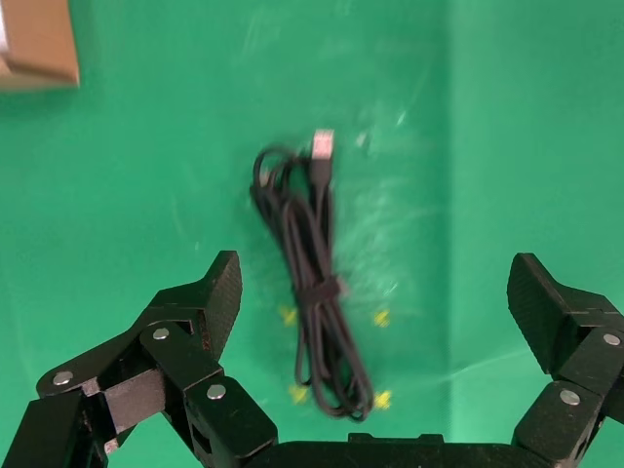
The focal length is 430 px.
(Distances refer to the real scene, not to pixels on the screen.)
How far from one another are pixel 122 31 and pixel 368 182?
0.192 meters

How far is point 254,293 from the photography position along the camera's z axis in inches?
12.11

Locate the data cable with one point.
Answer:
(313, 284)

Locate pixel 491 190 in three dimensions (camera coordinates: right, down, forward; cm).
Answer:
(11.7, -2.8, 26.7)

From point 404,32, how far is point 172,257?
21.7cm

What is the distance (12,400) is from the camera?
35.5cm

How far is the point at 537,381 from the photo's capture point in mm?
285

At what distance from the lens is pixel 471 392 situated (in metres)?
0.292

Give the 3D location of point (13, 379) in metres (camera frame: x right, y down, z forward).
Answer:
(-0.233, 0.115, 0.352)

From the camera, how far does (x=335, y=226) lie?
0.287 m

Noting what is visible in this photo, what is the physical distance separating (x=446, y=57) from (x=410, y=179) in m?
0.080

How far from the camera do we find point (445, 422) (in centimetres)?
30.0

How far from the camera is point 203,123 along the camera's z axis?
0.294m

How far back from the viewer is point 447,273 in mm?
281

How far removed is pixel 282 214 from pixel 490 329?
0.163 meters
